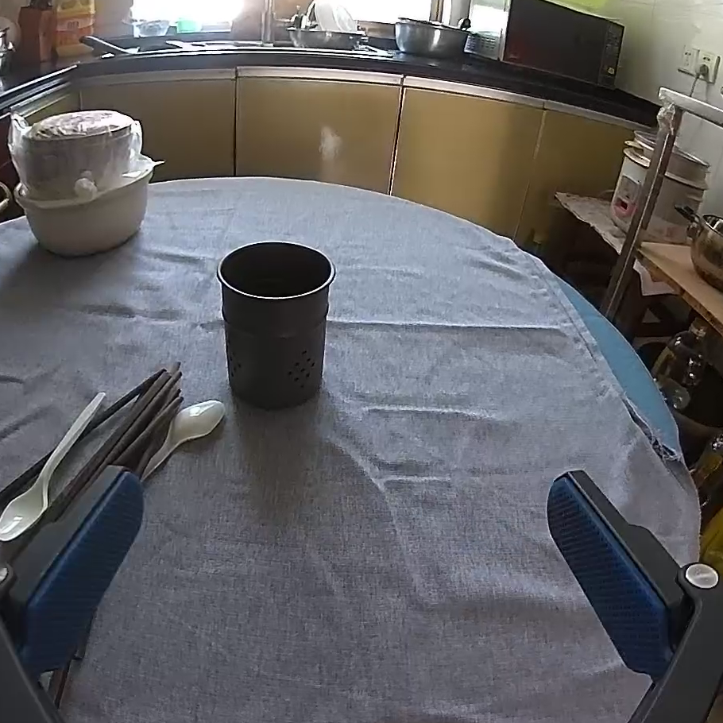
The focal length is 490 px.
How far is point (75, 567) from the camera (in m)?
0.074
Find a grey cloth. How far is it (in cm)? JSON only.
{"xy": [343, 601], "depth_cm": 24.4}
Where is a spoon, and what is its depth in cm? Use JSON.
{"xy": [30, 504], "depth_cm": 25.9}
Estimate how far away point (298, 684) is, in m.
0.202
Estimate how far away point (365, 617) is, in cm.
23.7
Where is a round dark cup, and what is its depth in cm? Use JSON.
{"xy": [273, 281], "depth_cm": 36.8}
